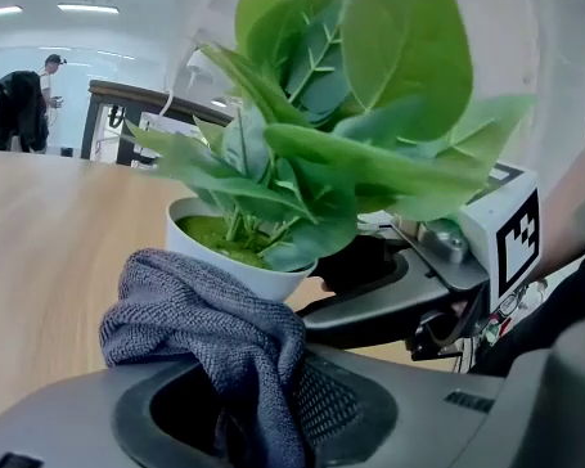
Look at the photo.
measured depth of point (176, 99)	21.4 in.
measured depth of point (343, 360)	3.0 in.
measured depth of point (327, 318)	4.0 in.
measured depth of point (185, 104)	22.4 in.
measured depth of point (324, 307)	4.2 in.
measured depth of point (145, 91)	18.4 in.
